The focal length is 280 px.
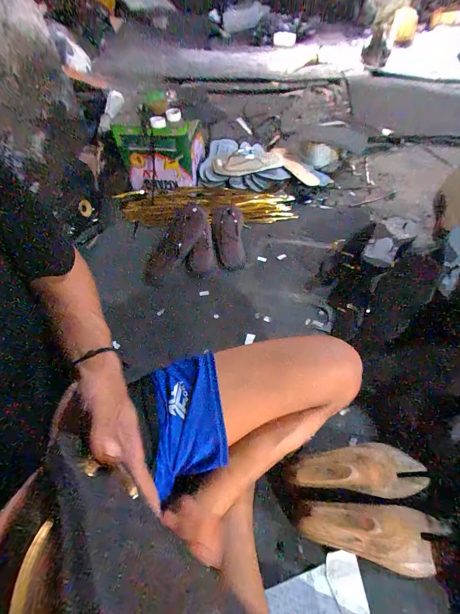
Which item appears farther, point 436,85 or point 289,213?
point 436,85

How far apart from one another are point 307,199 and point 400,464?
0.837 metres

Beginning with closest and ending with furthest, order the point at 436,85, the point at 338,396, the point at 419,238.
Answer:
the point at 338,396 → the point at 419,238 → the point at 436,85

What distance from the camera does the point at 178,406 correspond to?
41.6 centimetres

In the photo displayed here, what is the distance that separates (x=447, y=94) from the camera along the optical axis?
1.439 m

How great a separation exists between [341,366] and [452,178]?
89.8 cm

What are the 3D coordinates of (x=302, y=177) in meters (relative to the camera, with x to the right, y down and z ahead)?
(0.260, -0.459, 1.008)

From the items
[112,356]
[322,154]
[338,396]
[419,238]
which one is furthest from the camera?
[322,154]

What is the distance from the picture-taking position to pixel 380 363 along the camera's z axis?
0.565m

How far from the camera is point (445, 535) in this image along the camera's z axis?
45.1 centimetres

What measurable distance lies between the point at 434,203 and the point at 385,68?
1.176 m

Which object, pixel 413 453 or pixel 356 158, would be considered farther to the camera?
pixel 356 158

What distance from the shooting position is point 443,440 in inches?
19.13

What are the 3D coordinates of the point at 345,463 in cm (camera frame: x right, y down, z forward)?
(18.8, 25.4, 46.0)

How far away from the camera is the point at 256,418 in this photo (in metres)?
0.436

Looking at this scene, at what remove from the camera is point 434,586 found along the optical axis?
0.431 meters

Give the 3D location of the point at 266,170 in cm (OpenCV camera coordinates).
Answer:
(12.3, -46.6, 96.7)

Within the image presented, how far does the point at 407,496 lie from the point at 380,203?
83.3cm

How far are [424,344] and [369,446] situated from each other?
0.215 m

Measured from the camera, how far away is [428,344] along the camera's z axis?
524mm

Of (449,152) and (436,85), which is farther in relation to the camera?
(436,85)

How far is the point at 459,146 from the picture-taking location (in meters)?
1.097

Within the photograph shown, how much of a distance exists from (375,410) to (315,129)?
1298 millimetres
